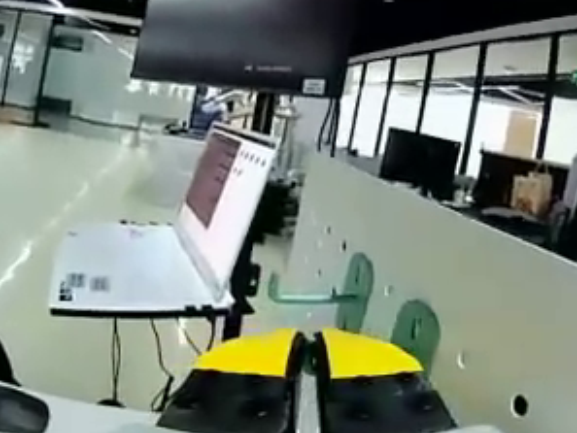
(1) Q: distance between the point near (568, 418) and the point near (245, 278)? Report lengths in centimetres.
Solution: 58.1 cm.
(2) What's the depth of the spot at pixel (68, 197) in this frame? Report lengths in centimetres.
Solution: 345.9 cm.
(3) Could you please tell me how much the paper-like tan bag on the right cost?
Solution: I can't tell its price from the photo.
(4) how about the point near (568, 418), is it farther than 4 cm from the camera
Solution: Yes.
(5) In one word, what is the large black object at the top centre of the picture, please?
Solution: Monitor
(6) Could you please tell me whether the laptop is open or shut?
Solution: The laptop is open.
